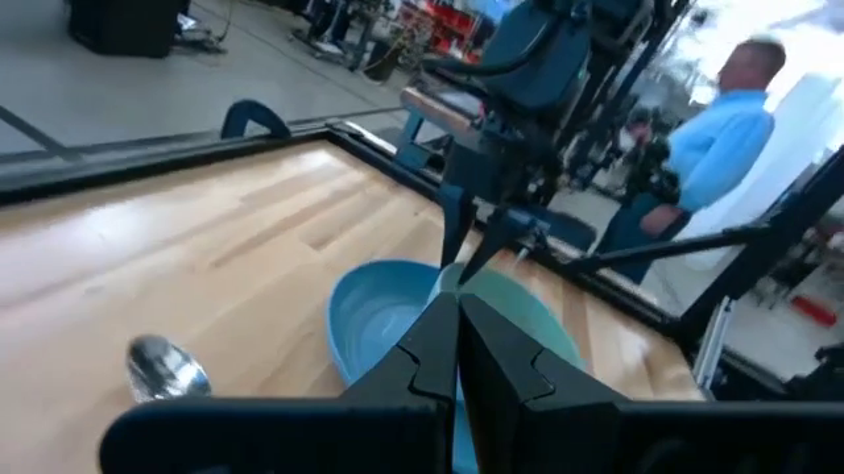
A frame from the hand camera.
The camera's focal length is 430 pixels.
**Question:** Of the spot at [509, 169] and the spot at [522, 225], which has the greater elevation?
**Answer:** the spot at [509, 169]

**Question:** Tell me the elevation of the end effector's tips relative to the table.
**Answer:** 8.2 inches

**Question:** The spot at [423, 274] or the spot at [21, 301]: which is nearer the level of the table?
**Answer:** the spot at [21, 301]

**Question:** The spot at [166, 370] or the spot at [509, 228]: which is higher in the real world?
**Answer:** the spot at [509, 228]

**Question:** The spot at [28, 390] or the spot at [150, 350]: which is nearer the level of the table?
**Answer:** the spot at [28, 390]

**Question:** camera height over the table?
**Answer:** 10.4 inches

